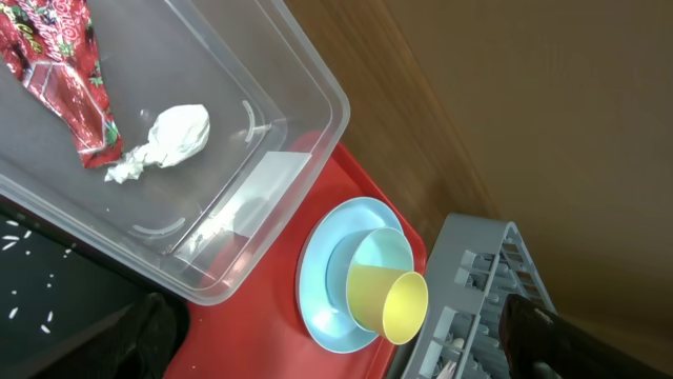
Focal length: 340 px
**To swap the places of the yellow cup and the crinkled red printed wrapper, which way in the image must the yellow cup move, right or left?
a) right
b) left**
b) left

**Suppose we store range-from-camera for the yellow cup and the crinkled red printed wrapper. Which gets the minimum of the two ranges, the yellow cup or the crinkled red printed wrapper?
a) the yellow cup
b) the crinkled red printed wrapper**
b) the crinkled red printed wrapper

**Is it correct to say that the yellow cup sits nearer to the camera than the crinkled red printed wrapper?
a) yes
b) no**
b) no

**Which sits closer to the frame's left border: the crinkled red printed wrapper or the yellow cup?
a) the crinkled red printed wrapper
b) the yellow cup**
a) the crinkled red printed wrapper

**Measuring in pixels up from the bottom edge of the photo, is the crinkled red printed wrapper at a greater height than the yellow cup?
a) yes
b) no**
a) yes

